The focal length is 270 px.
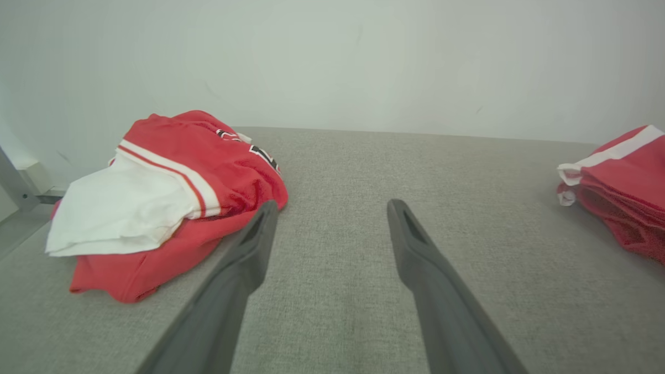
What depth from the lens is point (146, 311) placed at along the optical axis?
175mm

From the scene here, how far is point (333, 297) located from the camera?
0.185m

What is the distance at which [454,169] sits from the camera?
324mm

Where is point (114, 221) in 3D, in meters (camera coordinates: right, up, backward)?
(-0.162, -0.025, -0.192)

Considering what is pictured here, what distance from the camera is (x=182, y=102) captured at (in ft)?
1.997

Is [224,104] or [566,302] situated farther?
[224,104]

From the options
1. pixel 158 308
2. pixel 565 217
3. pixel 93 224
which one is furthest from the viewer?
pixel 565 217

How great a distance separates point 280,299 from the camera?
0.603 ft

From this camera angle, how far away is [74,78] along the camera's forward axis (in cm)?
59.4

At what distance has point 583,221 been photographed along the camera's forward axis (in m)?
0.247

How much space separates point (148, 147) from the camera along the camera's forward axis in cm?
27.2

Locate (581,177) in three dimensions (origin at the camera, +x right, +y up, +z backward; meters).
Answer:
(0.226, 0.009, -0.239)

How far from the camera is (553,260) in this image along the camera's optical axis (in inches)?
8.27

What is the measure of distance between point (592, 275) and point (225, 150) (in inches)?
13.23

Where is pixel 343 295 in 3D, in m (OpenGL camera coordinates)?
(0.007, -0.077, -0.186)

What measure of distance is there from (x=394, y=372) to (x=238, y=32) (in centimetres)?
60.7

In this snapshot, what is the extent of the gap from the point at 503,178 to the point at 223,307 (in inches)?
12.98

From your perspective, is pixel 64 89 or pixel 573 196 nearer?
pixel 573 196

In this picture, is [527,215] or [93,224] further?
[527,215]

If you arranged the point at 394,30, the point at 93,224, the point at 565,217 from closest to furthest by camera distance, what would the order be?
the point at 93,224
the point at 565,217
the point at 394,30

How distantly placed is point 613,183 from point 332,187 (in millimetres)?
242

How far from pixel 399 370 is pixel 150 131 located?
1.041 ft

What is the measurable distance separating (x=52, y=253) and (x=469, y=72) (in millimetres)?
670
